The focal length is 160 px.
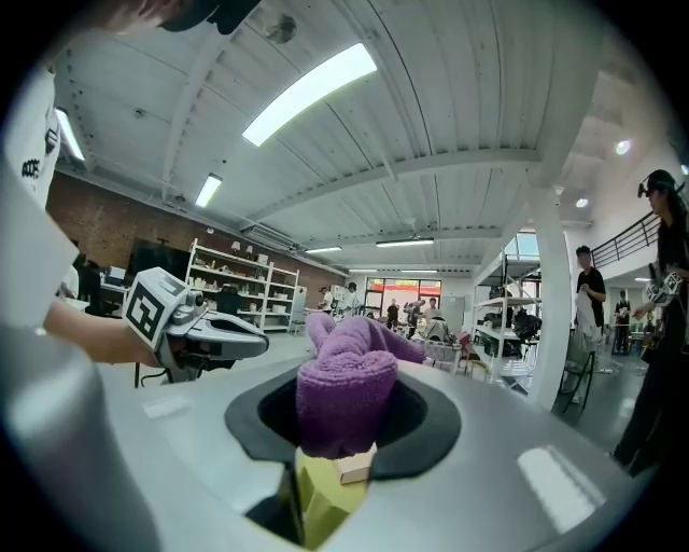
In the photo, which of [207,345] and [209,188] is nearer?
[207,345]

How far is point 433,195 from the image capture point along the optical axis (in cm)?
205.3

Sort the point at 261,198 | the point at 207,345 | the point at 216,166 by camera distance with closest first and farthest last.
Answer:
the point at 207,345 → the point at 216,166 → the point at 261,198

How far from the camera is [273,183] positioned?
2220 millimetres

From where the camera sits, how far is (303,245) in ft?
15.267

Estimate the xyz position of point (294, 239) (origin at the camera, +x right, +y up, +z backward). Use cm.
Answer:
(-148.0, 106.0, -459.3)

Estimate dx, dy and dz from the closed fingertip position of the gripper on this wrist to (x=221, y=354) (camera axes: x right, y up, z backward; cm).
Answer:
(-15.1, -4.7, -5.9)

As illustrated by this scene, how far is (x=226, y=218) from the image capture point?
132.97 inches

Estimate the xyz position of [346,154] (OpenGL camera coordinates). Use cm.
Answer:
(1.6, 139.9, -161.7)

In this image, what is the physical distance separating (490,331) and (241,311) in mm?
4807

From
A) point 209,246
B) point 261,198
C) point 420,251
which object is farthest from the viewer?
point 420,251

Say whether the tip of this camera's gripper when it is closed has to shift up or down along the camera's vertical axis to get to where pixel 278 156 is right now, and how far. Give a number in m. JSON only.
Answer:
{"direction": "up", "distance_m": 1.547}

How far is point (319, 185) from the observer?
2.232 metres

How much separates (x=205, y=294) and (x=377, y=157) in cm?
414.9

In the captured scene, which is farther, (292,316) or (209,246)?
(292,316)

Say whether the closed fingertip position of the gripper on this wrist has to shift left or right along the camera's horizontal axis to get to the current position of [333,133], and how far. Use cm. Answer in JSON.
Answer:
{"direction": "left", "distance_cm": 11.1}

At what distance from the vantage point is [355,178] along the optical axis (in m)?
1.873

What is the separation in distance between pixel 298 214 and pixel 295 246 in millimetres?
1704

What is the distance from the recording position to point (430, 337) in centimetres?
233.0

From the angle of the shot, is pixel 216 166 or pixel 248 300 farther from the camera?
pixel 248 300

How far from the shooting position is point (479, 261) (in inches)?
151.70

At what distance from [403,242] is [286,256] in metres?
3.635

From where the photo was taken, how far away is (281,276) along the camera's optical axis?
191.24 inches

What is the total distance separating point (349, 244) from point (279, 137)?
2.870 metres

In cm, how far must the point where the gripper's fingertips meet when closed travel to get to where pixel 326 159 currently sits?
218.6

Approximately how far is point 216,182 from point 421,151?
247.0cm

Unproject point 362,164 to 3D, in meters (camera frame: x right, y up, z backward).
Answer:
(0.213, 1.353, -1.737)
